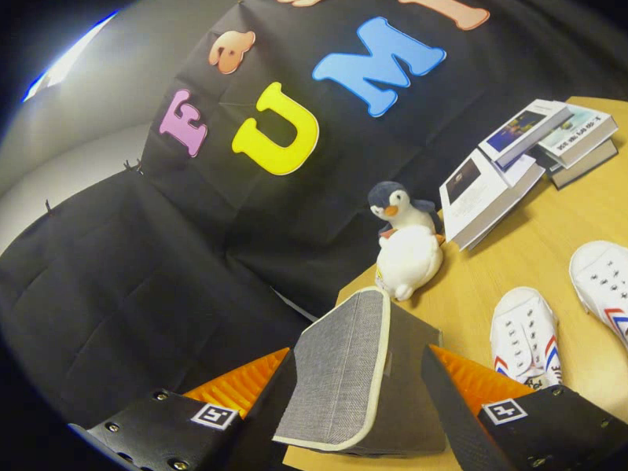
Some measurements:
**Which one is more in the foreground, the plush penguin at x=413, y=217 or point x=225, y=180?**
the plush penguin at x=413, y=217

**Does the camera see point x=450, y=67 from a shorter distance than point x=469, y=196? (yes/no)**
no

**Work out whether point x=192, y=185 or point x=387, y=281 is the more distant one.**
point x=192, y=185

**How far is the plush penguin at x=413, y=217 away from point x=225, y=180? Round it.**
around 0.80m

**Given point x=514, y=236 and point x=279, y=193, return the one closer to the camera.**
point x=514, y=236

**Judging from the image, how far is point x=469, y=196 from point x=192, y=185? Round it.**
around 1.14m

